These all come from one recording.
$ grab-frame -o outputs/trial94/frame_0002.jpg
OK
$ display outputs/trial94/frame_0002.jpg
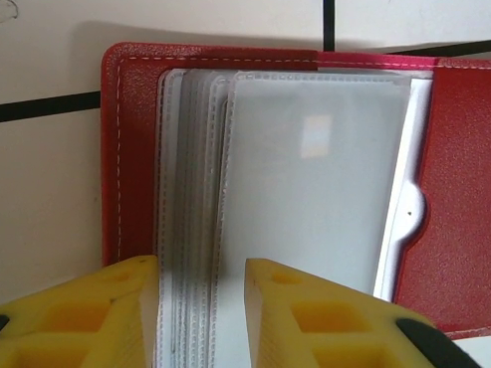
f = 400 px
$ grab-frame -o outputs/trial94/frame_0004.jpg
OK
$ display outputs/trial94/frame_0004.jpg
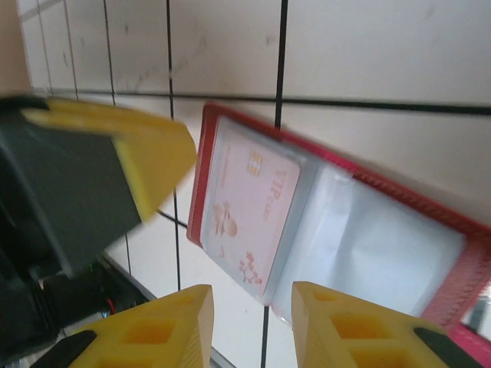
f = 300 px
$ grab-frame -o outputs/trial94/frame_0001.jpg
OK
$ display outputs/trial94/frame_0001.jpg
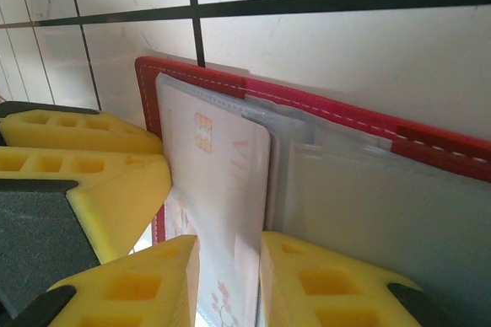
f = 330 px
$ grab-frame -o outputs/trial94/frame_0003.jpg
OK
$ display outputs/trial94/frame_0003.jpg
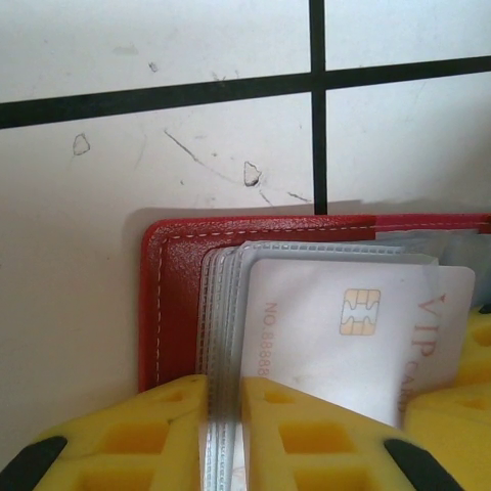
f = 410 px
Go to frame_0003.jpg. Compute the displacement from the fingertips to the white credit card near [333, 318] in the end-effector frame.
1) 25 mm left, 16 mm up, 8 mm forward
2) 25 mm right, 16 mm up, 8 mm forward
2)
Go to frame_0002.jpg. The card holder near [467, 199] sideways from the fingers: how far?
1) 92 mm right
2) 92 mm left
1)
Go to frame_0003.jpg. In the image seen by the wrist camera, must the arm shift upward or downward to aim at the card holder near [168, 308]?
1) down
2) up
2)
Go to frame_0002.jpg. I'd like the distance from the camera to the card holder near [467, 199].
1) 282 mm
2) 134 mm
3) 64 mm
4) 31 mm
2)
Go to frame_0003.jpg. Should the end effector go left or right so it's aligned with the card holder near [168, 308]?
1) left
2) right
1)
